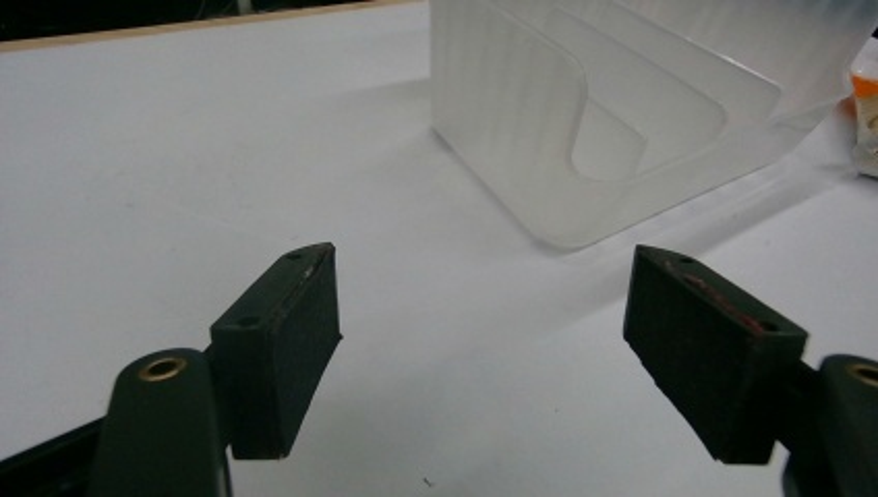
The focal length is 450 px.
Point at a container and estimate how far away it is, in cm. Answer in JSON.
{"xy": [568, 108], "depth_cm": 16.9}
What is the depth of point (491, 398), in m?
0.17
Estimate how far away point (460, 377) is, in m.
0.17
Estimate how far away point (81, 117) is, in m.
0.25
